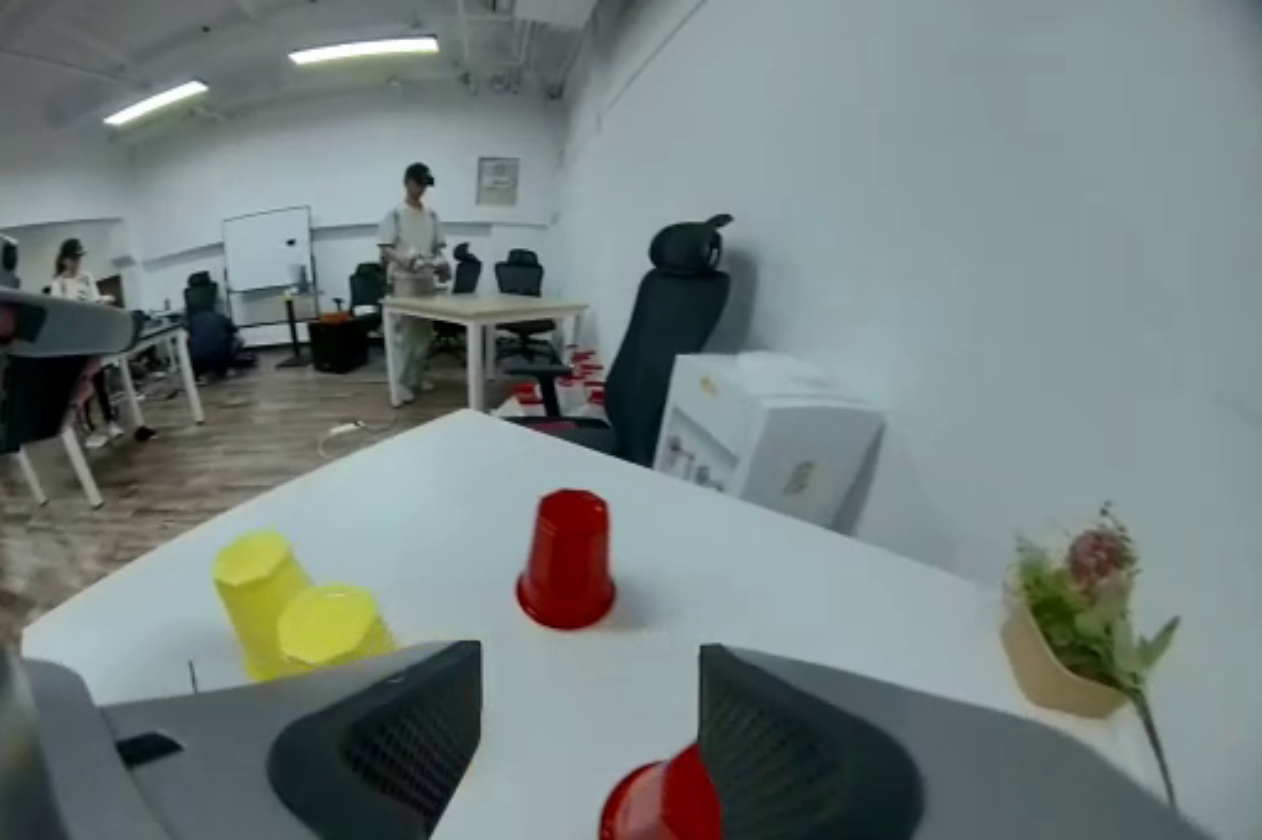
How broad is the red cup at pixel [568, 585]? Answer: Approx. 5.0cm.
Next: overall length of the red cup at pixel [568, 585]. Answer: Approx. 9.3cm.
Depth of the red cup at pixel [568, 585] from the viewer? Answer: Approx. 22.8cm.
